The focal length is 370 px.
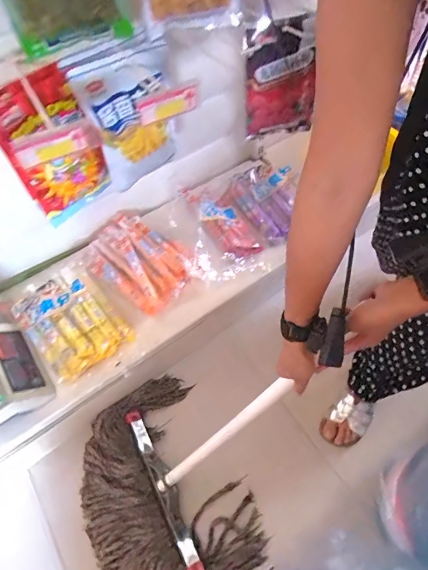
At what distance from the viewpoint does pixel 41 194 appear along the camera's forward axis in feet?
2.385

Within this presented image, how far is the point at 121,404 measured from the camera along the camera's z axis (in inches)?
37.36

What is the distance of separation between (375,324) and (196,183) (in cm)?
91.9

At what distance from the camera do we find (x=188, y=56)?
0.892 meters

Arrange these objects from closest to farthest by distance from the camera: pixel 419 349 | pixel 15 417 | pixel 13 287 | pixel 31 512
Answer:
pixel 419 349
pixel 15 417
pixel 31 512
pixel 13 287

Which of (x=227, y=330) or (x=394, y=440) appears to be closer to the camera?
(x=394, y=440)

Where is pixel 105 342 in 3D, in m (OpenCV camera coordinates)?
(-0.256, 0.137, 0.870)

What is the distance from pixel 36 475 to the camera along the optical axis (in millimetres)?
899

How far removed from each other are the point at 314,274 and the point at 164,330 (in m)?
0.572

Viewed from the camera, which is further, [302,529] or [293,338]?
[302,529]

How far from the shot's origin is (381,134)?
0.308 metres

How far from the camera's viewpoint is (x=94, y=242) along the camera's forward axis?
105.5 centimetres

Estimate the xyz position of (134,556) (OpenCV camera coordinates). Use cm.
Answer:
(-16.9, 57.7, 77.9)

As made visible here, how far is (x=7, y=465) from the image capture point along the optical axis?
91.4 cm

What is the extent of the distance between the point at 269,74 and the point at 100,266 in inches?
24.80

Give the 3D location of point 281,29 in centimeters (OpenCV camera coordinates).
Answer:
(12.7, -47.9, 68.8)

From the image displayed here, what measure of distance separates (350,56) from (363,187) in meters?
0.110

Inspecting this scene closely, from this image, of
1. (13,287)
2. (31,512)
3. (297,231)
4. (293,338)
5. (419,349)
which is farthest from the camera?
(13,287)

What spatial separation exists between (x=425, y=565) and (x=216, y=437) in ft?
1.153

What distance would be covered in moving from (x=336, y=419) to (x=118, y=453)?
53.0cm

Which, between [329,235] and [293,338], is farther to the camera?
[293,338]

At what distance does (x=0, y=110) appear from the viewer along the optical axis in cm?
61.6

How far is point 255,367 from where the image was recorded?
986 mm
